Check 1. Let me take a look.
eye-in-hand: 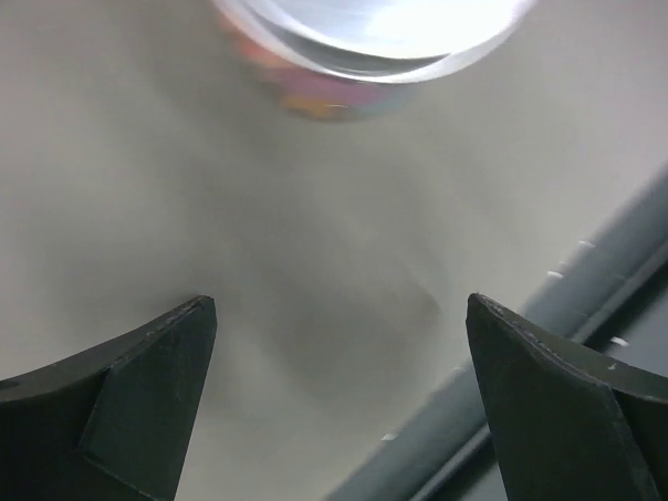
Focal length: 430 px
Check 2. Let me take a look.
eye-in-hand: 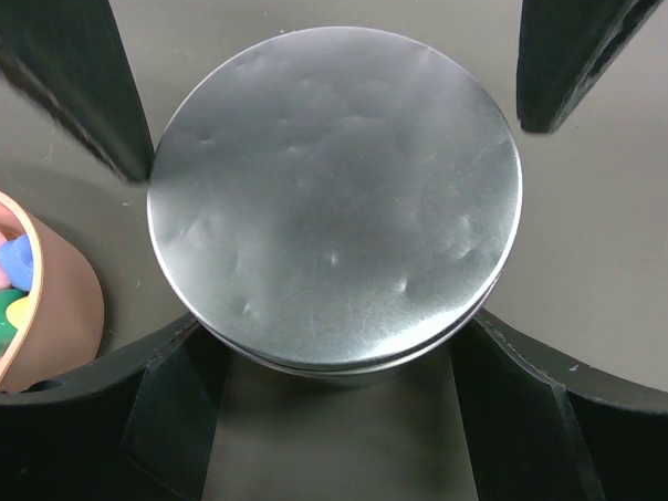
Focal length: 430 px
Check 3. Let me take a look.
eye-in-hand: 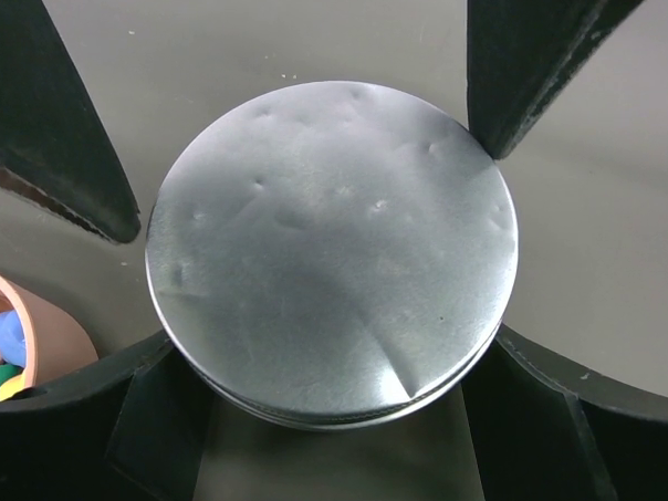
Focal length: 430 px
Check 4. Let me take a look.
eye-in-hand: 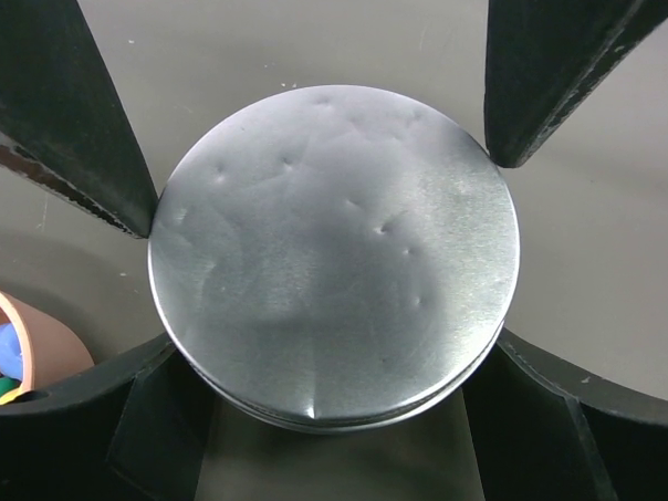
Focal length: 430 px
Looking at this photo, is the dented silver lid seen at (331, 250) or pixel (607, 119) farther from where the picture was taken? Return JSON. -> {"result": "pixel (607, 119)"}
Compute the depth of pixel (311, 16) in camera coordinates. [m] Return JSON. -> {"result_m": 0.212}
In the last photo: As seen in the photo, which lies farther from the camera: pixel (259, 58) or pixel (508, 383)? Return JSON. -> {"result": "pixel (259, 58)"}
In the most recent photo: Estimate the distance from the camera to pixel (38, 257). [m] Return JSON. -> {"result_m": 0.162}
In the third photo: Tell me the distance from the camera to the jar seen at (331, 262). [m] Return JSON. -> {"result_m": 0.088}
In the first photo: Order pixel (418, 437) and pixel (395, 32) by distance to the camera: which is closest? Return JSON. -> {"result": "pixel (395, 32)"}
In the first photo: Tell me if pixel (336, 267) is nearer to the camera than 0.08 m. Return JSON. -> {"result": false}
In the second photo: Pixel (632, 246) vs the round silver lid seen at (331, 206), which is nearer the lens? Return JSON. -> {"result": "round silver lid seen at (331, 206)"}
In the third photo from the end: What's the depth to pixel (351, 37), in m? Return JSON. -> {"result_m": 0.103}
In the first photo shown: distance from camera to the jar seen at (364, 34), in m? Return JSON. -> {"result_m": 0.088}
